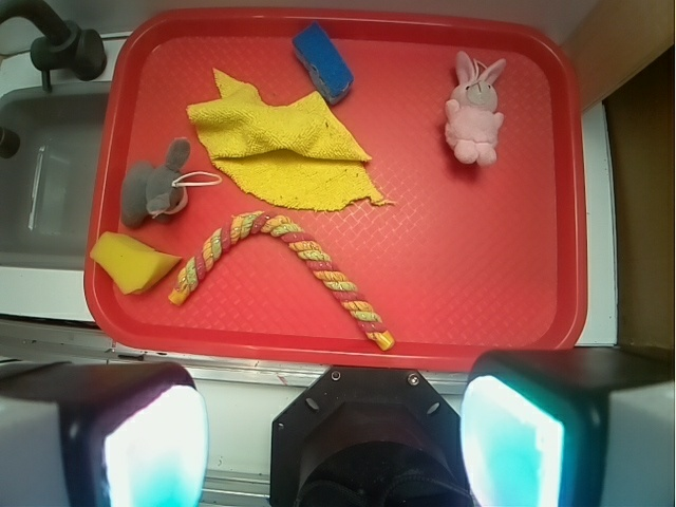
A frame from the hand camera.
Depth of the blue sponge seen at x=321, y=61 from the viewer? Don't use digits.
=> three hundred one millimetres
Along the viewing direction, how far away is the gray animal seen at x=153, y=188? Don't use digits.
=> two hundred seventy-three millimetres
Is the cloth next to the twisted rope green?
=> No, the cloth is yellow.
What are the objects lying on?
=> a red plastic tray
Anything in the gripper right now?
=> no, it's empty
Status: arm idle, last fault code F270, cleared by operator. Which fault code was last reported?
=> F270
